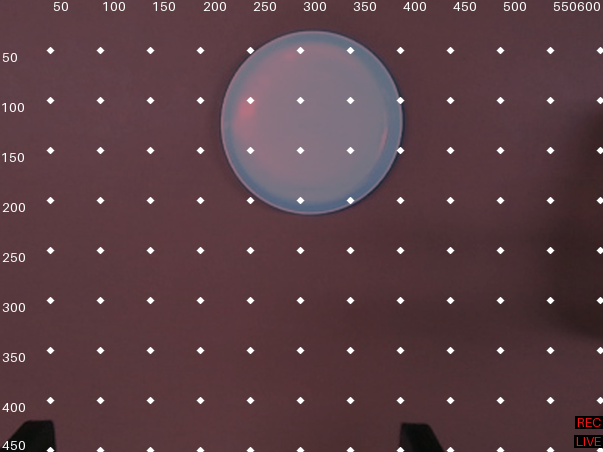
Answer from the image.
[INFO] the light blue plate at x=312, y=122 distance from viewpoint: 613 mm
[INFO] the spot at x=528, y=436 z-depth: 672 mm
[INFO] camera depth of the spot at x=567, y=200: 638 mm
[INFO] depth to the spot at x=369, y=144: 617 mm
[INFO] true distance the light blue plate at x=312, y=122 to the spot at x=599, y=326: 387 mm
